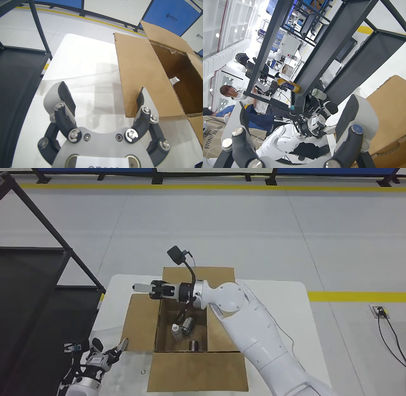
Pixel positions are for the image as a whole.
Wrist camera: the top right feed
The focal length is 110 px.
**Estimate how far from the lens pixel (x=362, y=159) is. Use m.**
Looks like 0.075 metres.

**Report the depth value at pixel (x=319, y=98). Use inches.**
Roughly 40.8 inches.

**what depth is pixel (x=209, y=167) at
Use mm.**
340 millimetres.

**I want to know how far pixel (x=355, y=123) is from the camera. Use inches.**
The depth is 3.0 inches.

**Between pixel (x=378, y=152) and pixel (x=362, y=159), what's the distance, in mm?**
192 millimetres or so.

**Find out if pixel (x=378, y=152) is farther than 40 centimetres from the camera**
no

